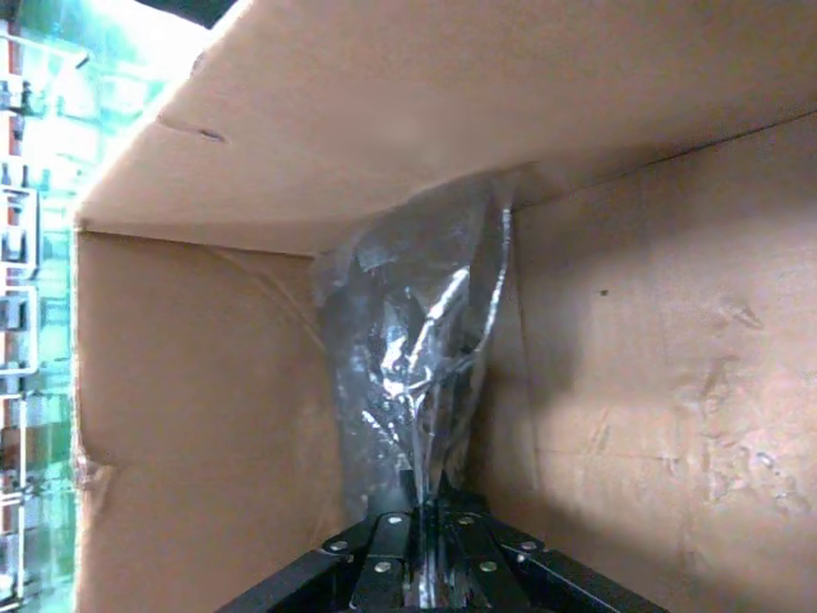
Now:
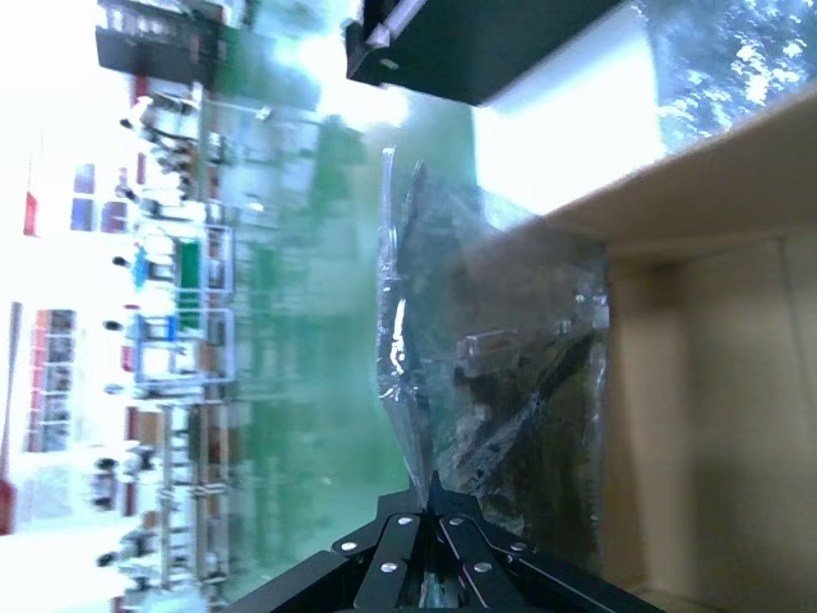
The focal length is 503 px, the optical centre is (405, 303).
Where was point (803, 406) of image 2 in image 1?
[525, 419]
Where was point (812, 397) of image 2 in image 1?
[534, 408]
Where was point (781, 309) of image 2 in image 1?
[510, 299]
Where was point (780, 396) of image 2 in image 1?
[504, 406]
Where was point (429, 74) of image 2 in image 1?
out of view
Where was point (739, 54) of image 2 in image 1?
out of view
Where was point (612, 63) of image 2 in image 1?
out of view
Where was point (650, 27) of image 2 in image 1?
out of view
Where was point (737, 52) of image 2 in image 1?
out of view
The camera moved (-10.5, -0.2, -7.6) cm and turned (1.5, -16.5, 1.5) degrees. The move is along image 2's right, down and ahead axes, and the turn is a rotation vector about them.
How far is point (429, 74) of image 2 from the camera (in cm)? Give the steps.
In image 1: out of view, so can't triangulate
Estimated depth ≈ 47.9 cm
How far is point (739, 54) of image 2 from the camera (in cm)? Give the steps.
In image 1: out of view, so can't triangulate
Estimated depth ≈ 30.4 cm
